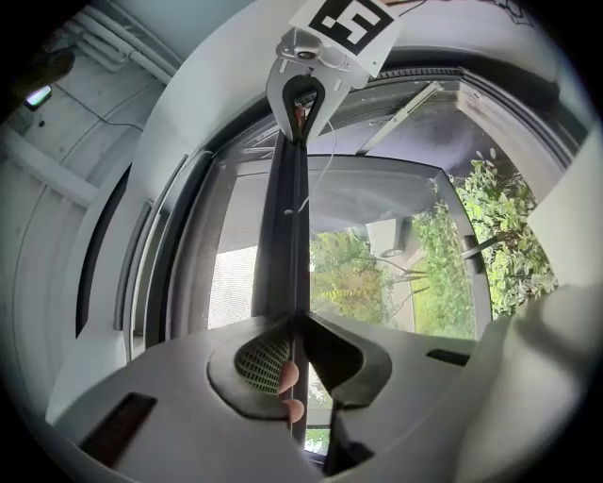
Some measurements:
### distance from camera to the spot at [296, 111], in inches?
6.4 in

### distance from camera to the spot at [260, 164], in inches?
16.4 in

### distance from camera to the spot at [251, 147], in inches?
14.8 in

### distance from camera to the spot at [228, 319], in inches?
11.0 in

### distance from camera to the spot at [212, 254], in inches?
12.9 in

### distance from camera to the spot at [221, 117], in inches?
12.4 in

